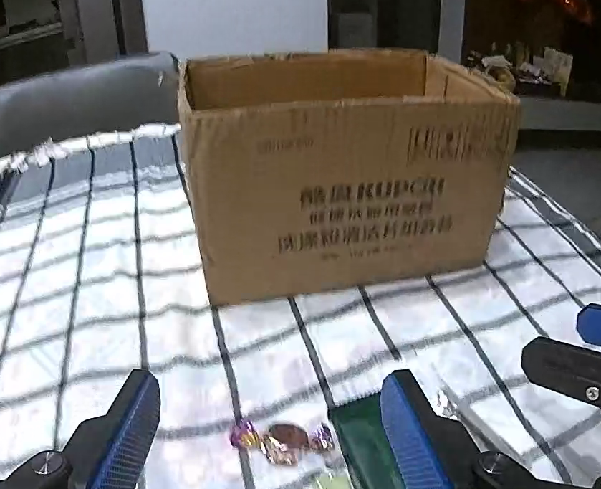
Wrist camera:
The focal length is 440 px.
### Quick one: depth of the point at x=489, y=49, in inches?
90.6 in from the camera.

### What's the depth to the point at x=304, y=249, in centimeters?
30.5 cm, roughly.

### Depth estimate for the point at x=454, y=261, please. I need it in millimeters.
Approximately 348 mm.

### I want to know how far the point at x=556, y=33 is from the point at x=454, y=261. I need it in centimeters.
About 267.0 cm.

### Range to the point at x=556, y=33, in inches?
It's 84.7 in away.

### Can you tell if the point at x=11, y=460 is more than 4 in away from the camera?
Yes

